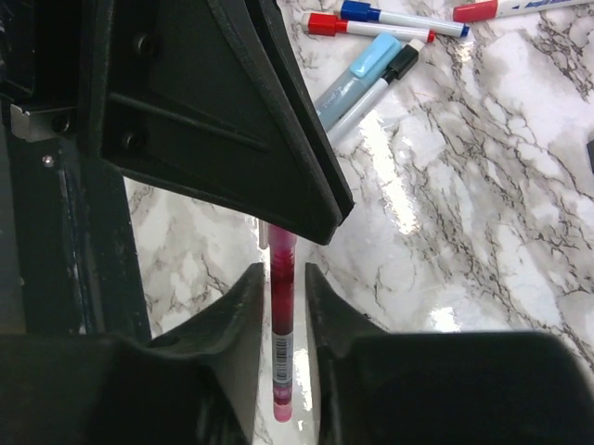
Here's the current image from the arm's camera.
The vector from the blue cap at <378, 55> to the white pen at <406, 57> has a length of 2.3 cm.
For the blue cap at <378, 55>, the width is 2.1 cm.
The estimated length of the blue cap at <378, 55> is 4.2 cm.
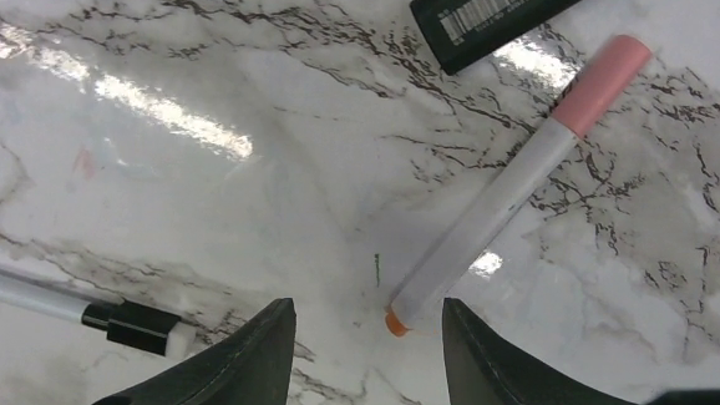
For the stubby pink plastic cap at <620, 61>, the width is 1.3 cm.
